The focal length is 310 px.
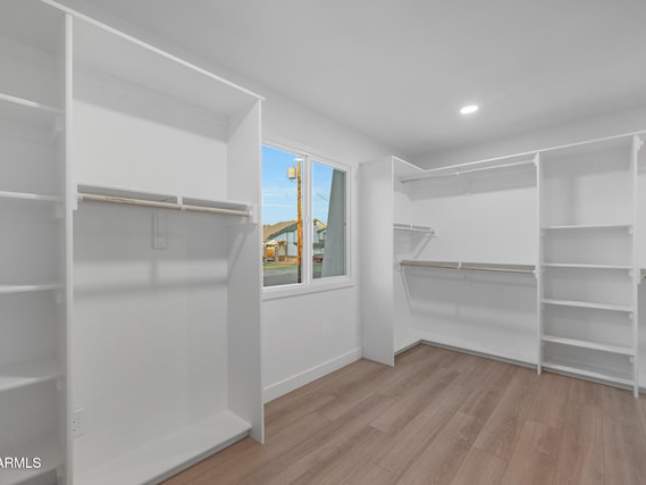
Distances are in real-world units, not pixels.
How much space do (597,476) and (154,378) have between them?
2611mm

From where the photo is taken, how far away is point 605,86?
2.53 m

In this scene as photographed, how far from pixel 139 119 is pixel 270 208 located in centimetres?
116

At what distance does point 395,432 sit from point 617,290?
2.58 meters

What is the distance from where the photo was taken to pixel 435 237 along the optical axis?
4090mm

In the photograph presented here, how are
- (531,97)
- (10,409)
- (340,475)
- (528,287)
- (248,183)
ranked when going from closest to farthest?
1. (10,409)
2. (340,475)
3. (248,183)
4. (531,97)
5. (528,287)

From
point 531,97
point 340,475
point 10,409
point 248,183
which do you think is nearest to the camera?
point 10,409

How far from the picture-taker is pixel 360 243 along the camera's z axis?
11.5ft

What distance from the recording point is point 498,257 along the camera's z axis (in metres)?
3.61

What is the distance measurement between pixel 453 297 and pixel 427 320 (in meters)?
0.48

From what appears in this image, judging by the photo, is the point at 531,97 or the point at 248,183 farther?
the point at 531,97

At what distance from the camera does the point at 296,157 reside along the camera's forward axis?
2.90m

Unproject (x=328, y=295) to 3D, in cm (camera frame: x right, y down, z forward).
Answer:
(5, 54, 312)

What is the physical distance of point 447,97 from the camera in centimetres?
272

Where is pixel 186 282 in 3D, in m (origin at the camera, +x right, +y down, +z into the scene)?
(-0.90, 0.26, 2.04)

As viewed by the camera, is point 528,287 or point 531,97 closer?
point 531,97

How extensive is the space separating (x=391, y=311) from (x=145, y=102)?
109 inches

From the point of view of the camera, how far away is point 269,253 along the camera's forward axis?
2.77 metres

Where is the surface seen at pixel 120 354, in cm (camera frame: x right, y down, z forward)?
(-115, 64, 176)

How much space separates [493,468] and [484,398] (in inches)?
35.5

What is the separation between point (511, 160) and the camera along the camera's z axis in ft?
11.3

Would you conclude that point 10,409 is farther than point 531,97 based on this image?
No

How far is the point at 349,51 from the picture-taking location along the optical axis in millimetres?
2086
